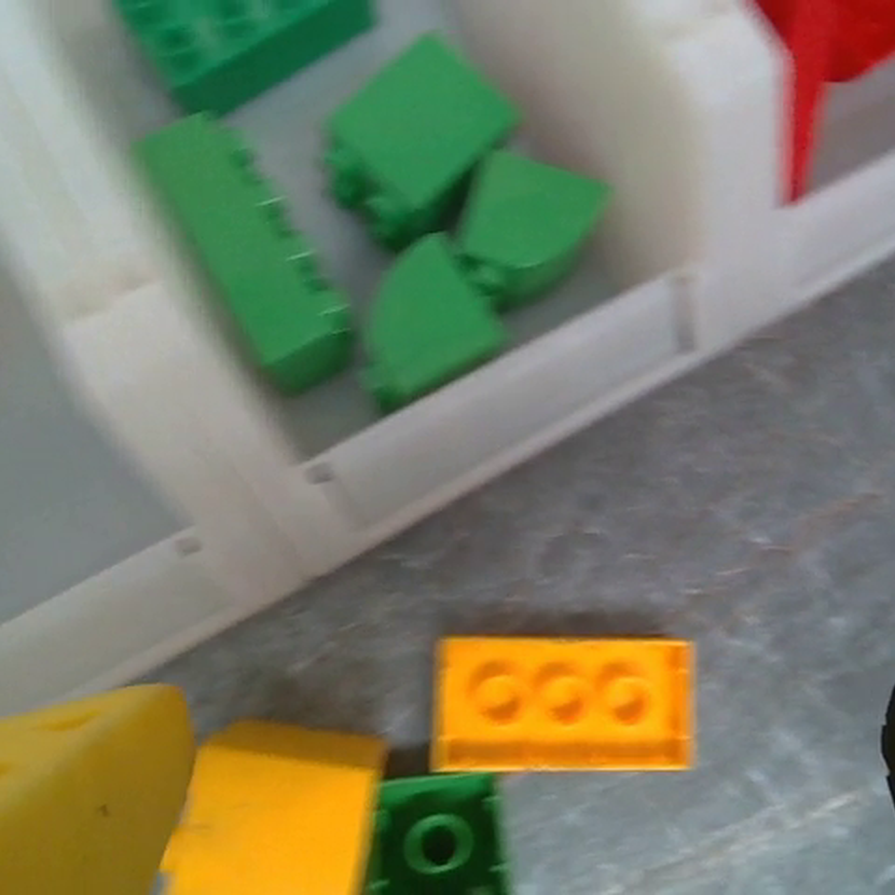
Cam-frame TCP up/down to face the green lego at [291, 317]: up
Cam-frame TCP up/down to face the green brick at [407, 140]: up
the green brick at [407, 140] forward offset from the jaw tips along the gripper's axis: 12.3cm
fingertip-to-green lego at [291, 317] lateral offset: left 5.5cm
measured depth of the green lego at [291, 317]: 16.8cm
sideways offset of the green brick at [407, 140] from fingertips: left 3.1cm
distance, fingertips to the small orange-yellow rectangular plastic brick at [526, 703]: 9.1cm
